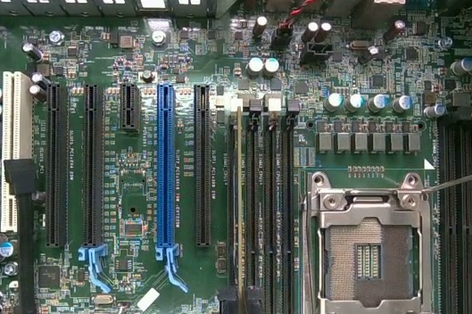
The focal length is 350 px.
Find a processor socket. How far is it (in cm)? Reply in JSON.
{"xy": [367, 260], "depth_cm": 20.1}
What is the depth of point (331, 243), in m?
0.200
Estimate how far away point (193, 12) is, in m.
0.200
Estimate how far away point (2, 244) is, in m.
0.191
